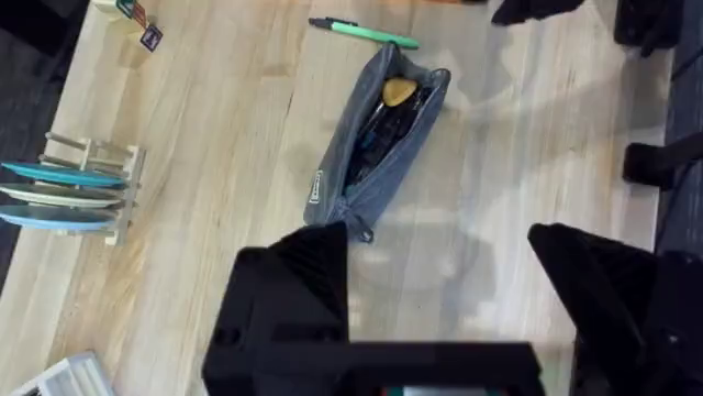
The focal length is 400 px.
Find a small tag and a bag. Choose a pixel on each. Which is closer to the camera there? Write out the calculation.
Small tag: at (313, 201), depth ~ 45.0 cm
Bag: at (343, 201), depth ~ 39.4 cm
Compare the depths: 39.4 < 45.0
Closer to the camera: bag
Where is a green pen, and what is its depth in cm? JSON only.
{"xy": [331, 23], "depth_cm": 51.6}
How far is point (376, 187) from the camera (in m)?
0.409
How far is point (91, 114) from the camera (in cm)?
53.5
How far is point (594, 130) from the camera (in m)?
0.475
